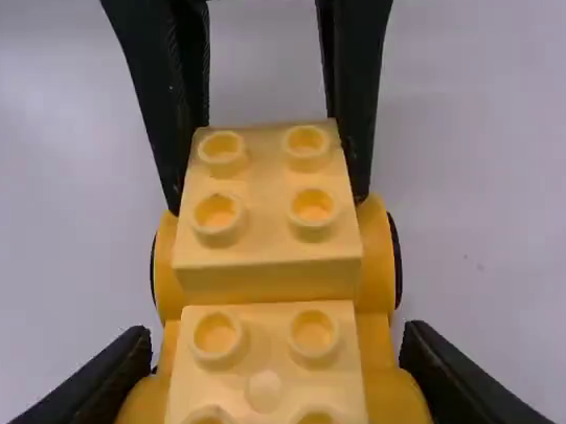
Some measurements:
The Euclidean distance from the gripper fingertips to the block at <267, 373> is 3 cm.
